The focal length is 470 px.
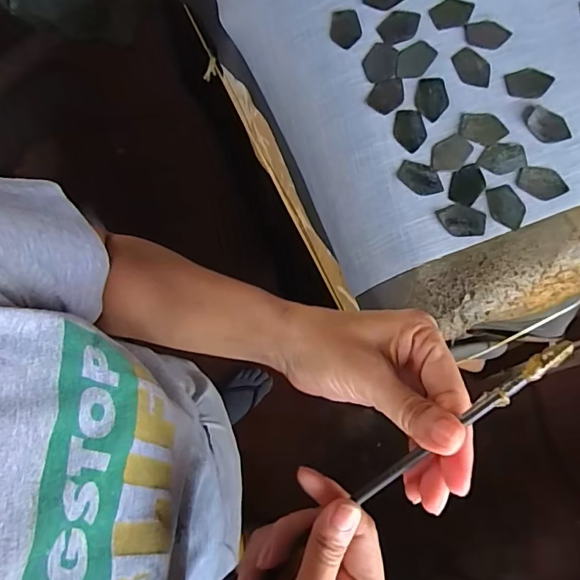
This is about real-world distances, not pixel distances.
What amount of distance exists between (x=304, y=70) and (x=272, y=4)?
102mm

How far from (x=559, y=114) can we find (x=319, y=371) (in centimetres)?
50.6

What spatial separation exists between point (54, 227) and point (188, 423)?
6.47 inches

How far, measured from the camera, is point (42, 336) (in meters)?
0.247

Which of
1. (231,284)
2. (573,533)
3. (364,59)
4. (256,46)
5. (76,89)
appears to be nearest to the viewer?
(231,284)

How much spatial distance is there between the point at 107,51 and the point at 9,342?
195.3 centimetres

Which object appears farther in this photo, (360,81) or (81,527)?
(360,81)

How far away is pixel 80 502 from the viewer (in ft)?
0.789

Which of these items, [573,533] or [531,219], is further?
[573,533]

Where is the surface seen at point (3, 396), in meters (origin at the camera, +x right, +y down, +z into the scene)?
(-0.134, 0.050, 0.220)

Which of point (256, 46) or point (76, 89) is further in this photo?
point (76, 89)

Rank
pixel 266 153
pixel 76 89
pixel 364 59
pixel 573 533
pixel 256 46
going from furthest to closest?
pixel 76 89 > pixel 573 533 > pixel 266 153 > pixel 256 46 > pixel 364 59

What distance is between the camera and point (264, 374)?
1335mm

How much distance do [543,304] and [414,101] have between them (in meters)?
0.293

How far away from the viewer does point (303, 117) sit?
0.631 m

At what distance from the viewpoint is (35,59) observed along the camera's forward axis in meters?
1.493

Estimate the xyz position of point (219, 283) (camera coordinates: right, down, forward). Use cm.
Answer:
(-4.9, -0.4, 32.7)

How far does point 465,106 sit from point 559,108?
0.360 ft

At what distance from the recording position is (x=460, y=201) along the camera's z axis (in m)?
0.551

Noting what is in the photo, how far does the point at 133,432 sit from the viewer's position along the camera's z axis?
27.7 cm

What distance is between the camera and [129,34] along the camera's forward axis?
1828mm

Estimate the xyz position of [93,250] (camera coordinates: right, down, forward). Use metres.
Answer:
(-0.143, -0.029, 0.343)

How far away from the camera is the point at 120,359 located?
0.287 meters
